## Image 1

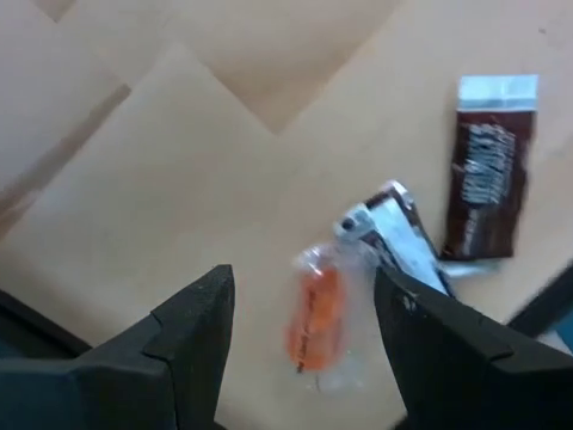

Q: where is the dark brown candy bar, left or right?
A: right
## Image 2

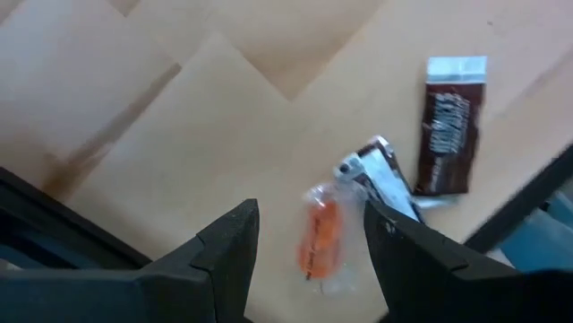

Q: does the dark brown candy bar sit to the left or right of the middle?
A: right
